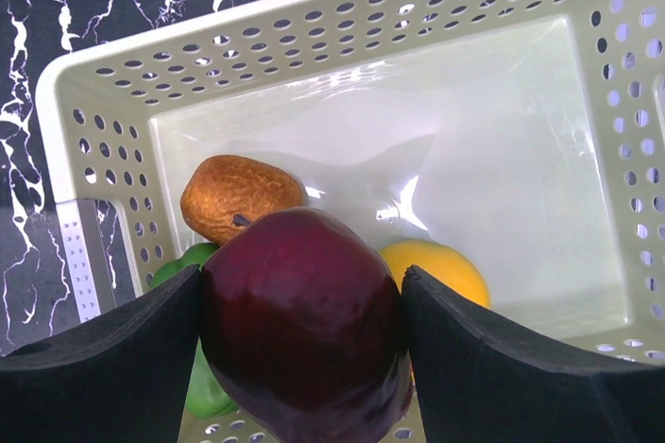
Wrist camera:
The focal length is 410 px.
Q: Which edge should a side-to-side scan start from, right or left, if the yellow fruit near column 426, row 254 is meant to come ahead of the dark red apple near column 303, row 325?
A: right
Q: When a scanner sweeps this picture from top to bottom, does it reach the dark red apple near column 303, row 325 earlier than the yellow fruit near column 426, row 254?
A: no
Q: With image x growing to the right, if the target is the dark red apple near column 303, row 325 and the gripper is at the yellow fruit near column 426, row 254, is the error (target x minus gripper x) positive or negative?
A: negative
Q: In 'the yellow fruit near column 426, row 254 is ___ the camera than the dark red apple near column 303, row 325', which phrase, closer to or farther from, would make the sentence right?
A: farther from
